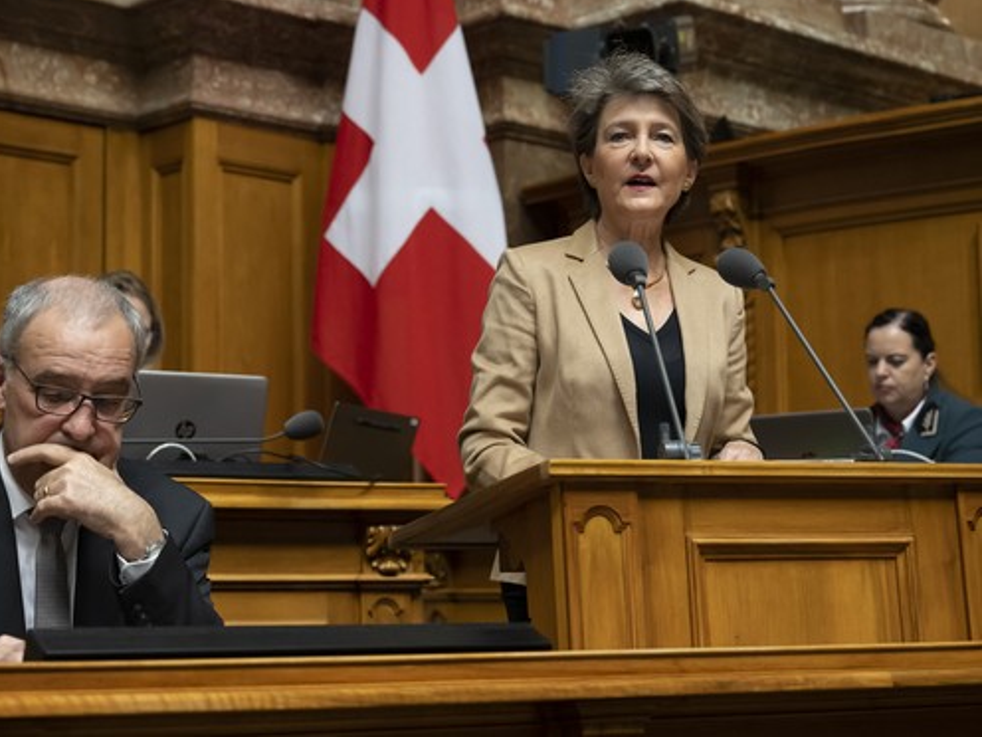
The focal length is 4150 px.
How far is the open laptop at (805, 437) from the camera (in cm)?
1014.1
